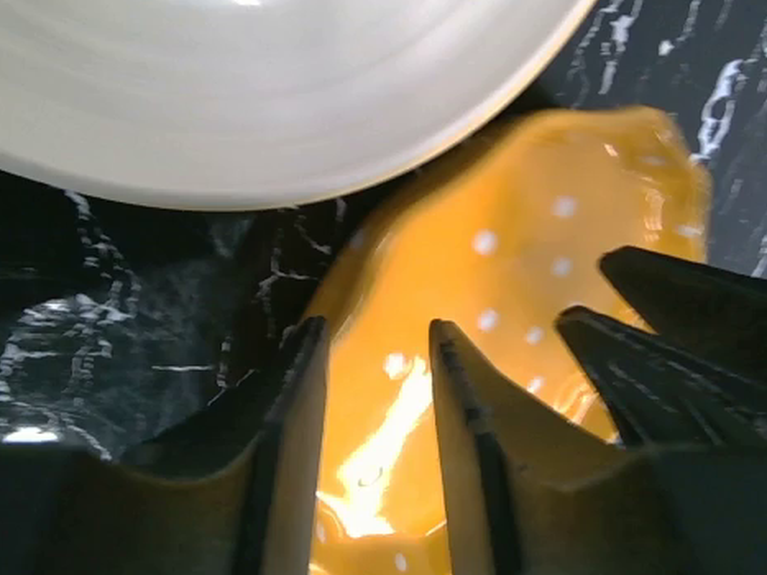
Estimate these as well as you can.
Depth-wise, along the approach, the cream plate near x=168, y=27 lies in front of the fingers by 2 cm.
